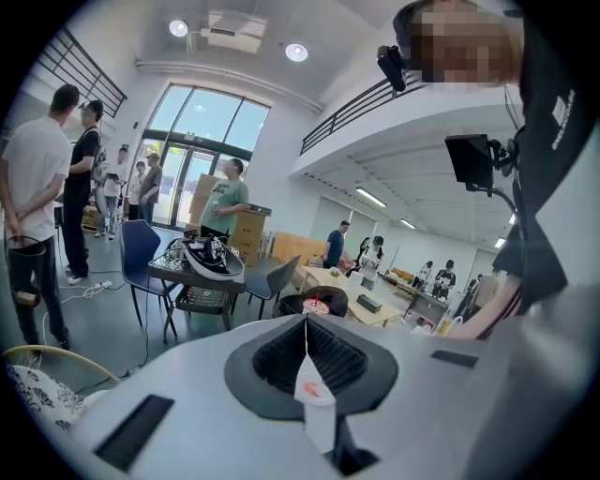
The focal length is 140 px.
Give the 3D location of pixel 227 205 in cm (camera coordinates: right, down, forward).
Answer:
(-95.0, -43.9, 164.2)

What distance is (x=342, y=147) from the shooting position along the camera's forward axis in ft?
5.982

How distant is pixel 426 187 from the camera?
2233 mm

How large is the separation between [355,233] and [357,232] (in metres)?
0.096

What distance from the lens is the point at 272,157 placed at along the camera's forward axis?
11.811ft

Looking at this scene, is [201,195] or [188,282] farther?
[201,195]

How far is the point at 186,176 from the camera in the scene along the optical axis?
307.4cm

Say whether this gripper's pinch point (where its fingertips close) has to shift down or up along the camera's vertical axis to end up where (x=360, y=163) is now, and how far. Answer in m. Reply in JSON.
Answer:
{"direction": "up", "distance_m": 1.602}

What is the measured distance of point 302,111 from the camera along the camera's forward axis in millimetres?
3472

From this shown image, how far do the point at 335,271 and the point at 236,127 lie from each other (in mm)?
4550

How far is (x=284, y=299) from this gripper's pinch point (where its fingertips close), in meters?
1.197

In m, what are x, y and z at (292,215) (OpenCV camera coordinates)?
(-0.284, -0.764, 4.225)

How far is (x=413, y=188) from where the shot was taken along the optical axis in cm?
254.2

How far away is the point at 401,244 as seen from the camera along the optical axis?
4851 mm

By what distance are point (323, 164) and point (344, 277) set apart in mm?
2156

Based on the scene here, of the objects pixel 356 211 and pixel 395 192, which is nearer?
pixel 395 192

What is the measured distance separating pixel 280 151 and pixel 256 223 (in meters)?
2.447

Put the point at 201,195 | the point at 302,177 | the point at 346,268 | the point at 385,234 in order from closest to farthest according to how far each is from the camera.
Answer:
1. the point at 201,195
2. the point at 302,177
3. the point at 346,268
4. the point at 385,234

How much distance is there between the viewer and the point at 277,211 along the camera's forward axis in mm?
4008

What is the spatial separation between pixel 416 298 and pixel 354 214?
3566 millimetres

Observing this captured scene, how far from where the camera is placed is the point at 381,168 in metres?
2.390

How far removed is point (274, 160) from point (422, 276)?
5.383 meters

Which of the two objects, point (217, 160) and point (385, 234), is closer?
point (217, 160)

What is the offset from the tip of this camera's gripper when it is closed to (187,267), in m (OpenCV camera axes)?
(-0.712, 0.115, 0.614)

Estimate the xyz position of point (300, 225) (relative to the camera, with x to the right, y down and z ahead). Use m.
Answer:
(-0.059, -0.466, 4.395)

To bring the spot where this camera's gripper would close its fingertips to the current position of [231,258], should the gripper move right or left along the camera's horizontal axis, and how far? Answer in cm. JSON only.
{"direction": "left", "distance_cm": 49.4}

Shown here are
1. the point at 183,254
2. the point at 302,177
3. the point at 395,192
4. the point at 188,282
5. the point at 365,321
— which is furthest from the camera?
the point at 302,177
